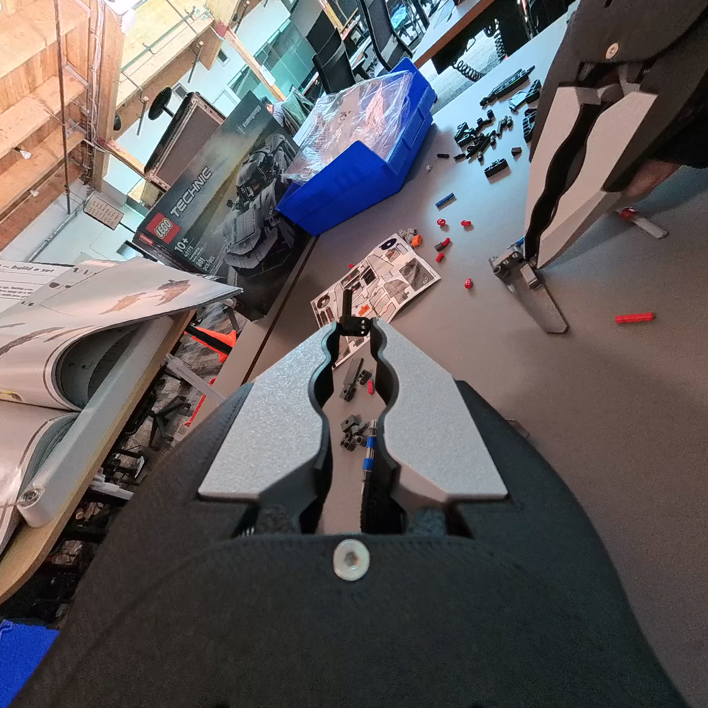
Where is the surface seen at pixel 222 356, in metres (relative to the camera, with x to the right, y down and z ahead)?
(-1.483, 0.023, 3.361)

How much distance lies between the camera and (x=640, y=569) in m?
0.125

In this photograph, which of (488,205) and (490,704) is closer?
(490,704)

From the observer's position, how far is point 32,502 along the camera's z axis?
0.214 m

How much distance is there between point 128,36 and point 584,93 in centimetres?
752.5

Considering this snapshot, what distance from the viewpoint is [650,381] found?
0.503 feet

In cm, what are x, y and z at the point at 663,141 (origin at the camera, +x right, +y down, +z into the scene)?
(14.5, -10.0, 13.9)

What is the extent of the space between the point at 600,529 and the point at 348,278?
372mm

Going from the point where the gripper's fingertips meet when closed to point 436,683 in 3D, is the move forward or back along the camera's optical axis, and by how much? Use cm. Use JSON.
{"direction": "back", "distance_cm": 11.4}

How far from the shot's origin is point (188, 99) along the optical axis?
0.752 metres

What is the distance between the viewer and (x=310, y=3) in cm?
492.0

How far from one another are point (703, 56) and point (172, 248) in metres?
0.623

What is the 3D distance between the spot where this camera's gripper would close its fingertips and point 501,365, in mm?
126

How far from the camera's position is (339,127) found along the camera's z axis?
552 mm

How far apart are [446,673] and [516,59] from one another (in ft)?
2.211

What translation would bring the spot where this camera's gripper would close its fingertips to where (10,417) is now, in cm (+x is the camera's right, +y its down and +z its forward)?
(-27.6, 6.7, 8.7)

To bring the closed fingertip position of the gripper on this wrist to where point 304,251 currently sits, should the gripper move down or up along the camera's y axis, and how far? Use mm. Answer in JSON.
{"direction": "up", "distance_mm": 226}

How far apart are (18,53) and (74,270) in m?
5.535

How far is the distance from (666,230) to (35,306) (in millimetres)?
588

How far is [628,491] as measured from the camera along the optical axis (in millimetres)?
139

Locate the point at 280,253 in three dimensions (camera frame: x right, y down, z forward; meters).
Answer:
(-0.163, -0.224, 0.662)

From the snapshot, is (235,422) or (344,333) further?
(344,333)

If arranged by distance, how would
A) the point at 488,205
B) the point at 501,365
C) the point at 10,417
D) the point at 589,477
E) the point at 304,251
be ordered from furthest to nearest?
1. the point at 304,251
2. the point at 488,205
3. the point at 10,417
4. the point at 501,365
5. the point at 589,477

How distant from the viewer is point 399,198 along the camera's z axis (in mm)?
476

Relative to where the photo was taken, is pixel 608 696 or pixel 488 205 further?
pixel 488 205

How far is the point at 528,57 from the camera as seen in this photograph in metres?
0.420

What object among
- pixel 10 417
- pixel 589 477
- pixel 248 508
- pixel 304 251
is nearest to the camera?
pixel 248 508
